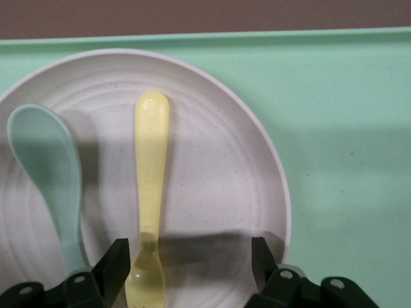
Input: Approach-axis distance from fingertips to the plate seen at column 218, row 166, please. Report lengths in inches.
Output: 0.3 in
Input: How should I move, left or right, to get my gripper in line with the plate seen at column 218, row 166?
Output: Right
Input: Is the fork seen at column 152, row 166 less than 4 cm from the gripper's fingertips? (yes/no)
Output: No
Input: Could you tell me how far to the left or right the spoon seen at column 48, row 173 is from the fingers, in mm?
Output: Left 86 mm
